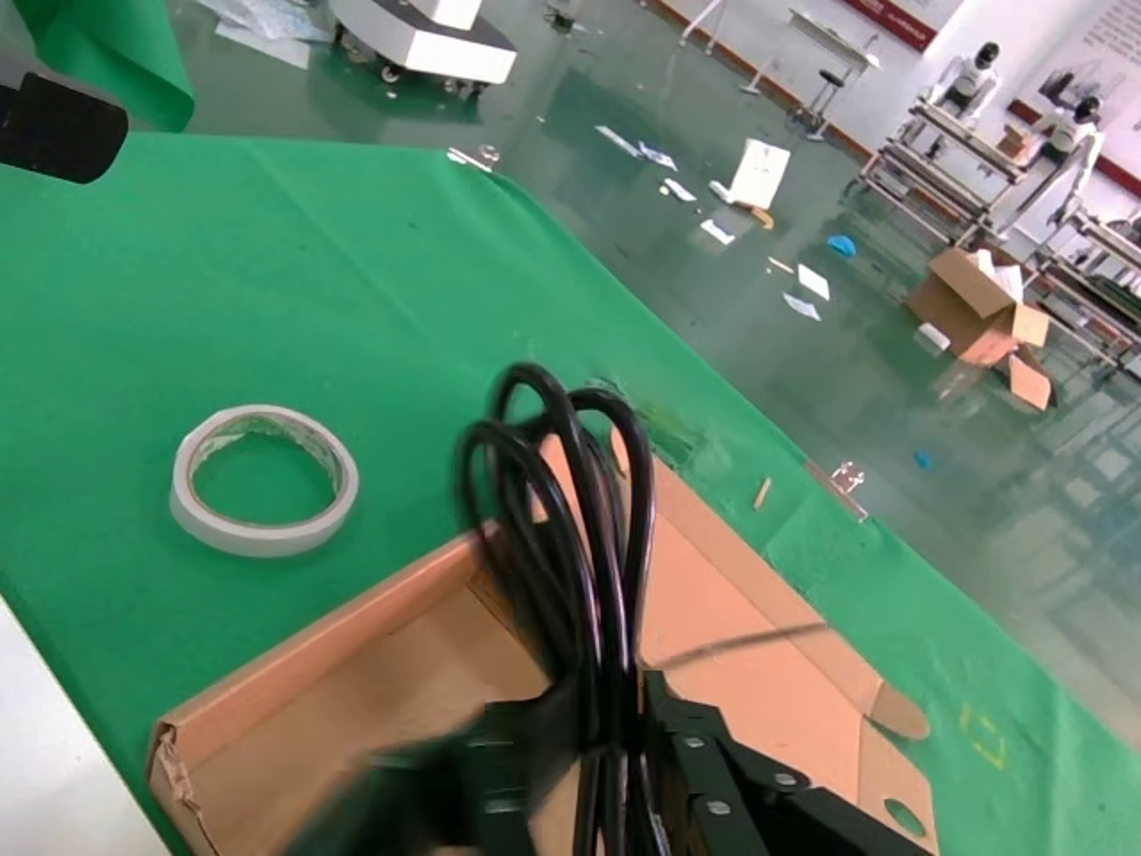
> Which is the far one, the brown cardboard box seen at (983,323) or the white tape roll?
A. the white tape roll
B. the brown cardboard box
B
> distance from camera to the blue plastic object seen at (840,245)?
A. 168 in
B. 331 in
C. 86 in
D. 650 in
A
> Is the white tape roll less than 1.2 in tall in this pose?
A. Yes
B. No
A
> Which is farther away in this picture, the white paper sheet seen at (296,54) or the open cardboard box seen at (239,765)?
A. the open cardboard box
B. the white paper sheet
B
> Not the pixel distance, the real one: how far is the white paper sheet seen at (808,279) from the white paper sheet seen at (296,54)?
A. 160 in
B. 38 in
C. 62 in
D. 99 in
D
